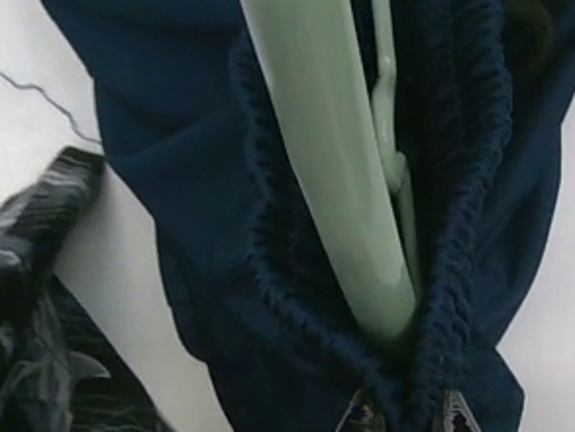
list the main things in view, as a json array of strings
["dark blue fabric with a gathered edge", "pale green bar", "black and grey patterned fabric", "white surface", "gripper tips"]
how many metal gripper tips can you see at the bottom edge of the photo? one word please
two
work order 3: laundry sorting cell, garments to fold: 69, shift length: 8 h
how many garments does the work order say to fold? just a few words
69 garments
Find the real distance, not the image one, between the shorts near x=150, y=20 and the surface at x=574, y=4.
136 mm
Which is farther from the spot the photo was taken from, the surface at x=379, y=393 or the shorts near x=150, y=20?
The shorts near x=150, y=20
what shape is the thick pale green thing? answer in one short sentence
it's a long, straight bar with a rounded end.
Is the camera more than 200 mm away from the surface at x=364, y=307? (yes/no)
No
